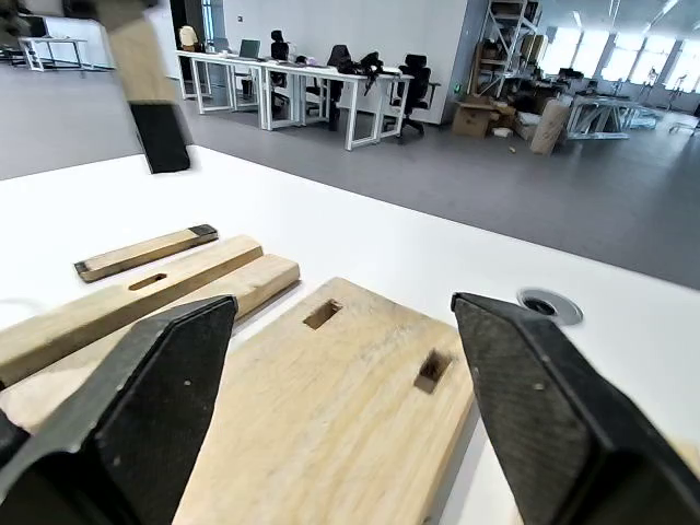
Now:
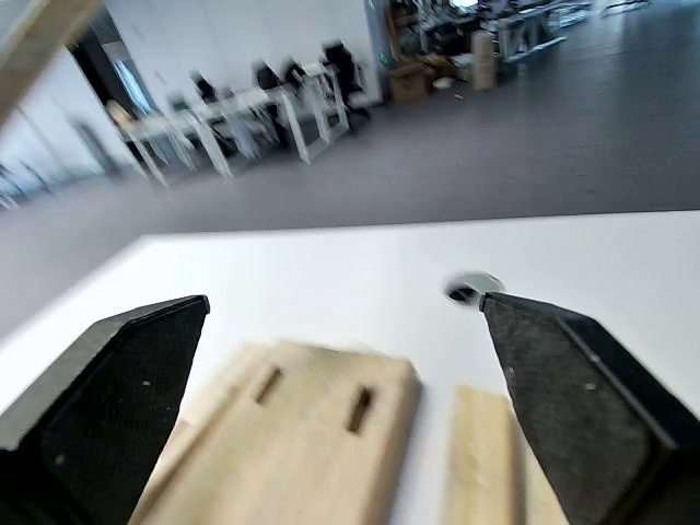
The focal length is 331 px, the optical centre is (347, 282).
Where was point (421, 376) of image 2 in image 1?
hidden
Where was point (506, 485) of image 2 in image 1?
hidden
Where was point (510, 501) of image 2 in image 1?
out of view
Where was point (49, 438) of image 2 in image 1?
on the gripper
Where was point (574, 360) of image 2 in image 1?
on the gripper
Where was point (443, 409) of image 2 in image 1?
hidden
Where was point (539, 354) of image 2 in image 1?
on the gripper
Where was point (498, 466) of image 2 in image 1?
hidden
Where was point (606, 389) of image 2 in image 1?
on the gripper
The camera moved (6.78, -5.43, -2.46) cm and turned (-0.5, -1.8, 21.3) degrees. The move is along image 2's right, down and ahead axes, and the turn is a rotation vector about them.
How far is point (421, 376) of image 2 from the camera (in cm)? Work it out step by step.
Same point in image 1: hidden, so can't triangulate
Estimated depth ≈ 26.3 cm
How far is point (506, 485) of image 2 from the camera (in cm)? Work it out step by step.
Same point in image 1: hidden, so can't triangulate
Estimated depth ≈ 17.8 cm
